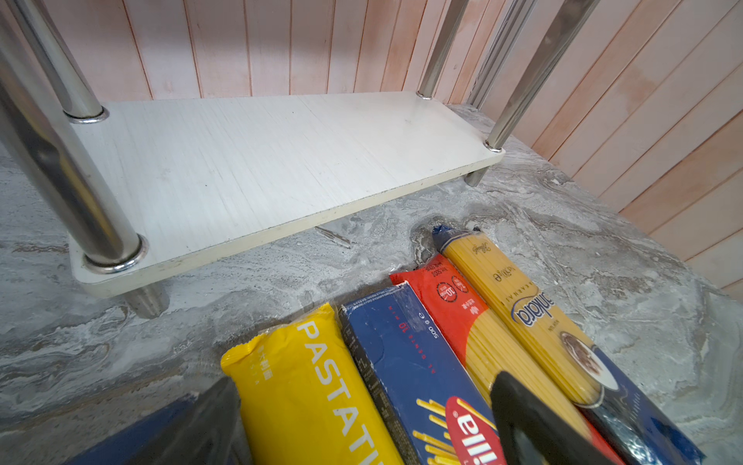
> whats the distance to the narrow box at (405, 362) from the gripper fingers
I'd put it at 10.6 cm.
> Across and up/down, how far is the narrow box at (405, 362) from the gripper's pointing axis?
It's 3.1 cm right and 7.4 cm down in the gripper's frame.
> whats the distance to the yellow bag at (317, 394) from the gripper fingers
I'd put it at 9.5 cm.
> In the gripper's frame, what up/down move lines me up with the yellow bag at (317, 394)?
Go 7.5 cm down.
